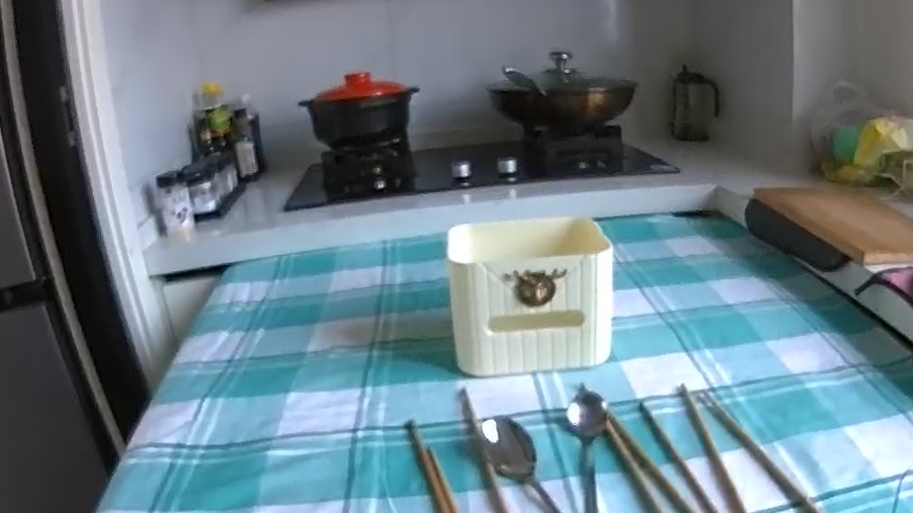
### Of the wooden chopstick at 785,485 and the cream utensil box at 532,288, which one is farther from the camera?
That's the cream utensil box.

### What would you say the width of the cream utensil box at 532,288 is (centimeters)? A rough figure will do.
It's about 16 centimeters across.

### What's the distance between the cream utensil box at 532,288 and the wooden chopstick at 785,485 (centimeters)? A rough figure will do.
Close to 30 centimeters.

